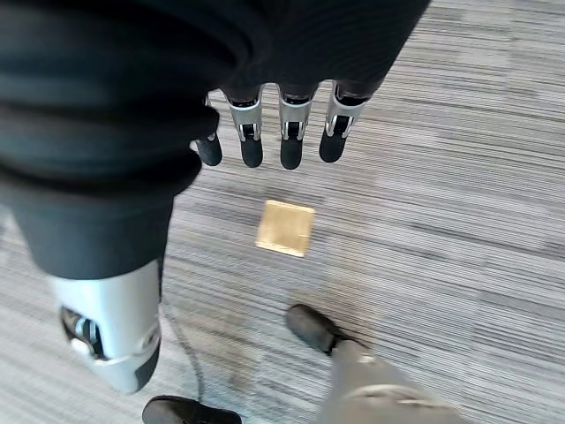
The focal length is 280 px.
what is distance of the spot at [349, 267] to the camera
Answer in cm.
about 54.7cm

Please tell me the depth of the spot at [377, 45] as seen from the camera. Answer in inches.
about 2.8in

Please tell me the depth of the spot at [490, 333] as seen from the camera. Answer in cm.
about 49.5cm

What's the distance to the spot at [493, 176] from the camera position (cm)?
about 52.4cm

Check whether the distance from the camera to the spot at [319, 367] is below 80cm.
yes

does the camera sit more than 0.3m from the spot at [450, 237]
yes

